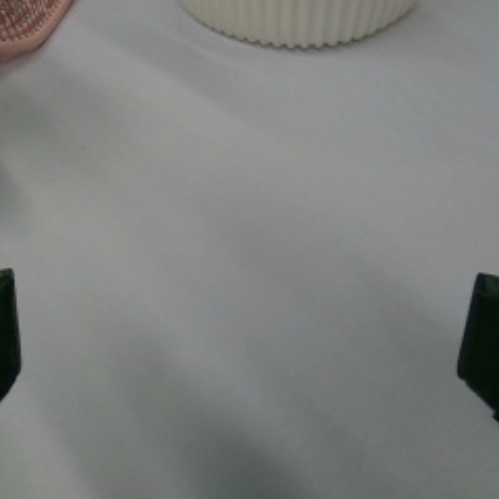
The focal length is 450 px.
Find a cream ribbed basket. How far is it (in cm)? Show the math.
Pixel: (292, 23)
Endpoints: (204, 23), (389, 23)
Span in the image = 389 - 204 = 185 px
Real span ≈ 9.7 cm
Depth = focal length · real span / span in the image = 450 · 9.7 / 185 = 23.6 cm
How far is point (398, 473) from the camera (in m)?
0.123
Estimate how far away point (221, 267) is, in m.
0.168
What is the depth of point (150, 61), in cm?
24.8
